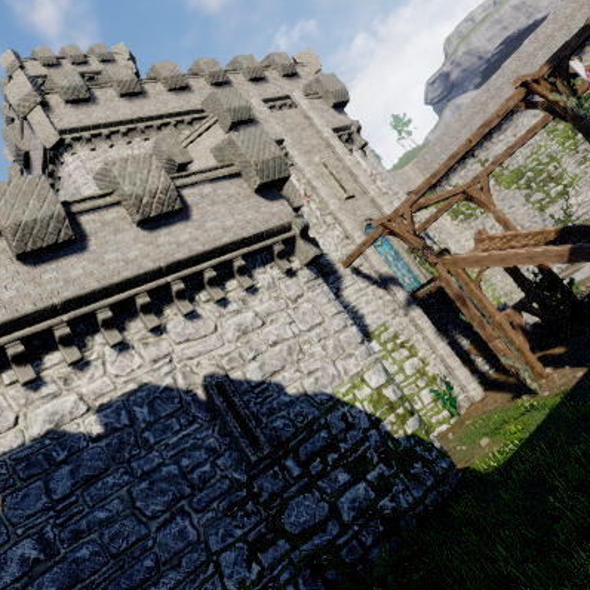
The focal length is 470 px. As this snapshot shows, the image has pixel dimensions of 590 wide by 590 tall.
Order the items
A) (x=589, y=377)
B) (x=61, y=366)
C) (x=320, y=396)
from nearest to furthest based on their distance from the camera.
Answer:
(x=61, y=366), (x=320, y=396), (x=589, y=377)

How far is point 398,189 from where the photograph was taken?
106 ft

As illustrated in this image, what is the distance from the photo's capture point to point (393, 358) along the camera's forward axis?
20150 mm

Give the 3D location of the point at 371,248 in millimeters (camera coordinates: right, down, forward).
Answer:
(3207, -2063, 21702)

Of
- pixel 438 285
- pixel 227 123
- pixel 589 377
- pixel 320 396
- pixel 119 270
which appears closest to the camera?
pixel 119 270

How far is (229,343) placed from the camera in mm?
11843

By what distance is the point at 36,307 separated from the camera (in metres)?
9.34

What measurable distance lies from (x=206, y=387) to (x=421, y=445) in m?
6.12

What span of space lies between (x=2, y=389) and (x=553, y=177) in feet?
141

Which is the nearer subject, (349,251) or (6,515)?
(6,515)

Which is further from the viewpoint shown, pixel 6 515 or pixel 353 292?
pixel 353 292

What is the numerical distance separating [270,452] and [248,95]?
961 inches

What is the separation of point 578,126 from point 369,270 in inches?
380

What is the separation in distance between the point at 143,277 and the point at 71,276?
164cm

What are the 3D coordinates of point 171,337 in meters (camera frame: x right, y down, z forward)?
(-3.03, 1.02, 11.14)

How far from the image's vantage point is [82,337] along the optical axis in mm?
10081

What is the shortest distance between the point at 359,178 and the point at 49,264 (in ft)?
56.8

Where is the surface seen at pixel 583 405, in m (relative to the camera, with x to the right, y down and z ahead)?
(7.31, 2.86, 13.47)

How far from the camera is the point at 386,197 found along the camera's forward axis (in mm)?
25121

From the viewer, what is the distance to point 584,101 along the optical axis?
125ft

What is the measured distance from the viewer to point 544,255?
16.9m

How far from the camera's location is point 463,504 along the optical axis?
1159 centimetres

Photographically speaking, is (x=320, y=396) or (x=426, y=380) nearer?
(x=320, y=396)
